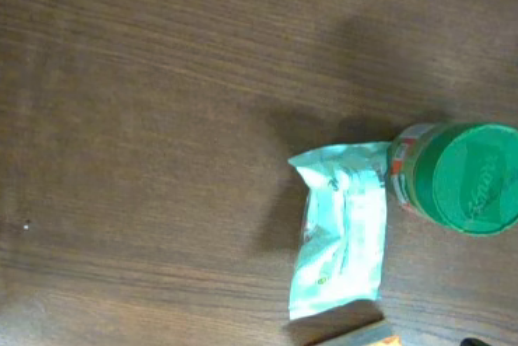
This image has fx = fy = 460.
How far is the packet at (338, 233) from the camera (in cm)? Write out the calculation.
True size ≈ 11.4 cm
Edge pixels: (338, 144), (338, 306)
Apparent size = 306 - 144 = 162 px
Depth = focal length * true size / apparent size = 460 * 11.4 / 162 = 32.4 cm
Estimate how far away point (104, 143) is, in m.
0.33
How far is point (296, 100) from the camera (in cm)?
33.5
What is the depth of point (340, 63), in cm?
33.2
